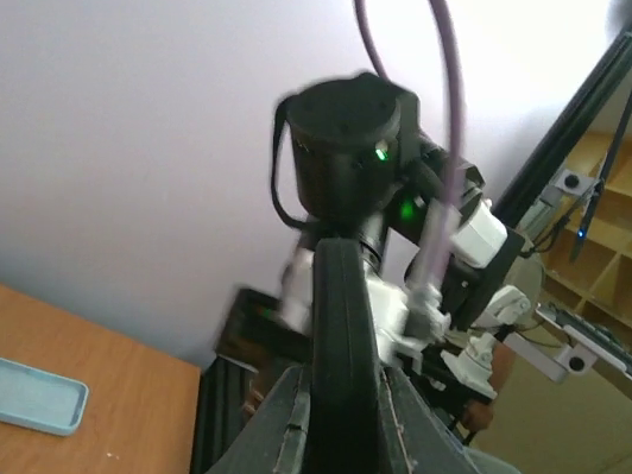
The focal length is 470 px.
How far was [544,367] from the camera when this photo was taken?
762 millimetres

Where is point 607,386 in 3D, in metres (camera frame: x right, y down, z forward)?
(1.863, 0.956, 2.884)

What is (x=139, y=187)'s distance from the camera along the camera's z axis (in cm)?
69.6

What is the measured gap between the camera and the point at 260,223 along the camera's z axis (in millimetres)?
745

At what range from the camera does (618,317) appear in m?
3.48

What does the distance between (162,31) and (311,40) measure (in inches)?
8.13

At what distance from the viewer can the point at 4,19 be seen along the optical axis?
0.60 m

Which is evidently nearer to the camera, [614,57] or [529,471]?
[614,57]

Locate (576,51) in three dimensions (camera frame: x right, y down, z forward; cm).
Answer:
(43.3, -30.8, 74.0)

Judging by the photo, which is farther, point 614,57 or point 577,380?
point 577,380

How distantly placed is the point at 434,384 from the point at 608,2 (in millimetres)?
1091

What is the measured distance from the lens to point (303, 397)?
0.08 m

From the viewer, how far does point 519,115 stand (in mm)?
759

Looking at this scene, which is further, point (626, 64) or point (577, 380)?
point (577, 380)

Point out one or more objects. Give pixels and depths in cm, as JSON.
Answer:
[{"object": "pale blue case", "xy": [23, 389], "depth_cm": 52.1}]

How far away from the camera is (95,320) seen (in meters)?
0.74

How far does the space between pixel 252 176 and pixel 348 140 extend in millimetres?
509

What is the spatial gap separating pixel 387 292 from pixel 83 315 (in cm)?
69.5
